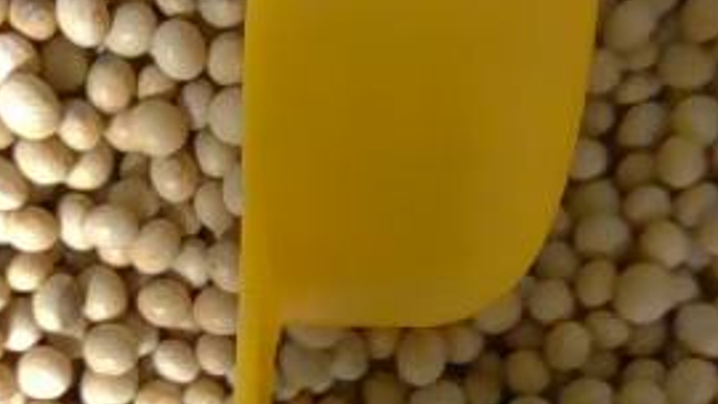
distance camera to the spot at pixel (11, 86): 99 mm
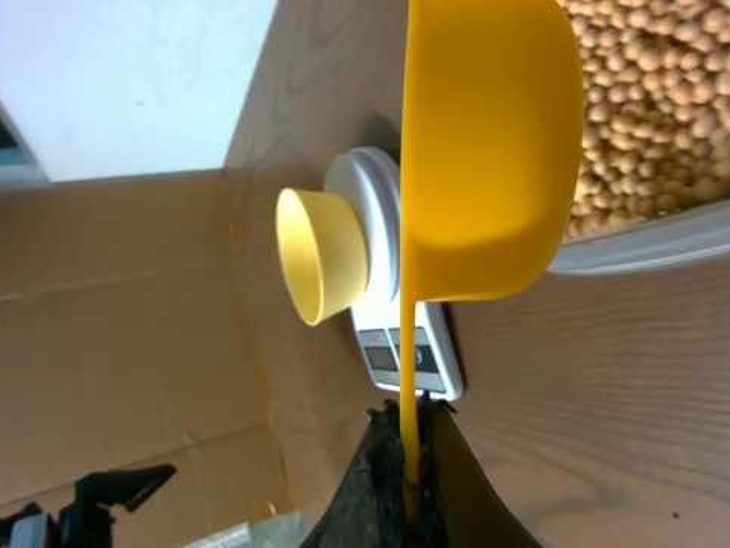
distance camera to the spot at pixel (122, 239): 1103 mm
